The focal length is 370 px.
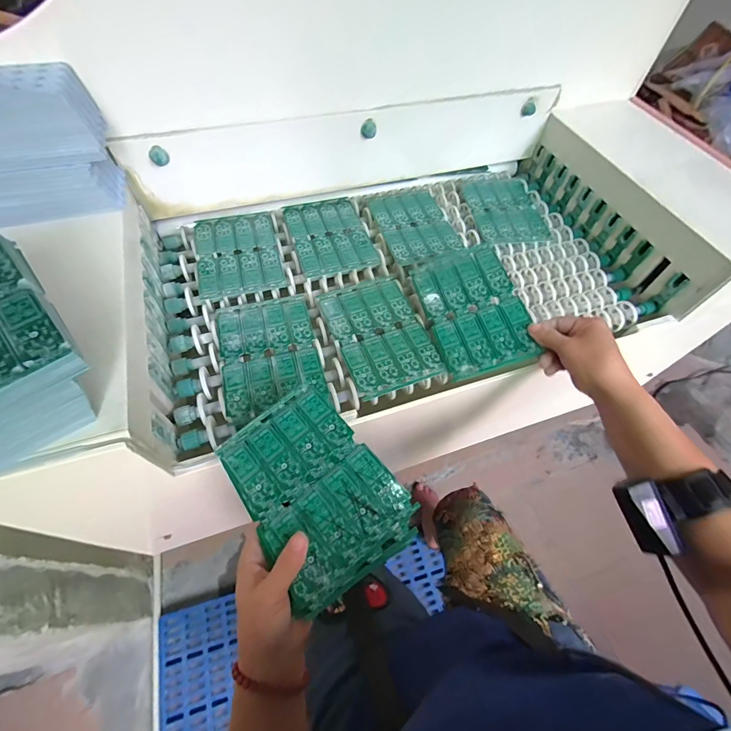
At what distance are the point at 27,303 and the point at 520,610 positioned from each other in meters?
0.654

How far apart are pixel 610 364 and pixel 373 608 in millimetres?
446

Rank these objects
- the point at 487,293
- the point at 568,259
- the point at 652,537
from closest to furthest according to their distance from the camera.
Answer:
1. the point at 652,537
2. the point at 487,293
3. the point at 568,259

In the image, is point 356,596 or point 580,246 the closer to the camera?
point 356,596

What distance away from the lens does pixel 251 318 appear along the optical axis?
498mm

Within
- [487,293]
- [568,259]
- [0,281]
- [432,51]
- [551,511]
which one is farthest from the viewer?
[551,511]

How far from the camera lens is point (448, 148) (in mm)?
691

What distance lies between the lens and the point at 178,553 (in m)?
1.251

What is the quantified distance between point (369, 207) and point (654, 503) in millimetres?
568

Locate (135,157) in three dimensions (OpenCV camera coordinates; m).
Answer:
(-0.311, -0.282, 0.501)

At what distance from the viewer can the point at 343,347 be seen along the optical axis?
0.479 metres

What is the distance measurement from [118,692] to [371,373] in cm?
131.3

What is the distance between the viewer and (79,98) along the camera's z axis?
0.395 m

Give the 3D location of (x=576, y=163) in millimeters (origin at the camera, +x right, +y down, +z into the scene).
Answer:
(368, -353, 648)

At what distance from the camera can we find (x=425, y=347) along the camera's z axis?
48.6cm

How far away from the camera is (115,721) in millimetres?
1032

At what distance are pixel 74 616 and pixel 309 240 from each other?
3.126ft

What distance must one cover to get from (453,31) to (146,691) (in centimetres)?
187.3

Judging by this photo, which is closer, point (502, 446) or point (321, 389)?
point (321, 389)

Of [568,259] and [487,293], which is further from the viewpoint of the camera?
[568,259]

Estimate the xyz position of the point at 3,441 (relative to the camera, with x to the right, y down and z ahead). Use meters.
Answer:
(-0.265, 0.055, 0.271)

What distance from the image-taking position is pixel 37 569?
741mm

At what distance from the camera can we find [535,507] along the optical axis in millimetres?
1340
